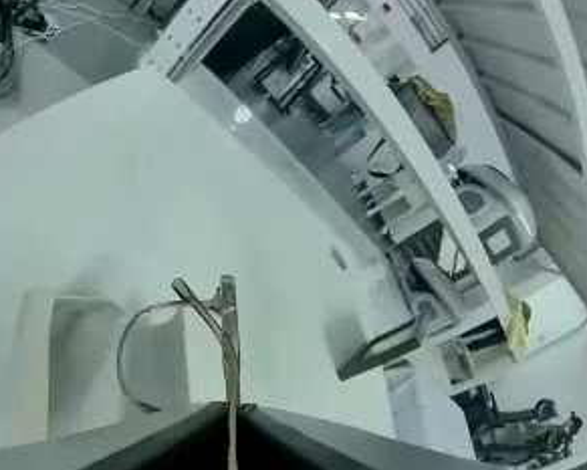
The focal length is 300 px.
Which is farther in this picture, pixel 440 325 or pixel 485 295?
pixel 485 295

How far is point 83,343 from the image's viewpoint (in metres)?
0.16

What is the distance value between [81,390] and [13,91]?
5.046ft

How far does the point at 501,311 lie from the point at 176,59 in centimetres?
128.7

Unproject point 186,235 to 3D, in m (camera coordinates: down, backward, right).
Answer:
(0.000, -0.299, -0.109)

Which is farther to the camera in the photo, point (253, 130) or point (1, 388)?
point (253, 130)

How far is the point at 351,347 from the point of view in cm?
45.4

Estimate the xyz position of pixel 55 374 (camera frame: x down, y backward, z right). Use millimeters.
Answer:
(81, -133, -135)

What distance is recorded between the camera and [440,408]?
3.408ft

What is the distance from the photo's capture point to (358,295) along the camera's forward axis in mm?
594

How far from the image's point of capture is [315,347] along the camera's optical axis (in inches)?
14.72

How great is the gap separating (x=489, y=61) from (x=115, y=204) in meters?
1.24

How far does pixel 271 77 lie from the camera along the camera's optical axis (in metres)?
3.64

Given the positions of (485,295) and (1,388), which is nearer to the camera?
(1,388)

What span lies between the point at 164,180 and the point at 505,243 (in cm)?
122.2

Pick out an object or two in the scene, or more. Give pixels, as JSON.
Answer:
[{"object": "pale glasses case", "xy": [53, 364]}]

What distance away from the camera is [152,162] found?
1.051ft

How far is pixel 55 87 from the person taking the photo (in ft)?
3.30
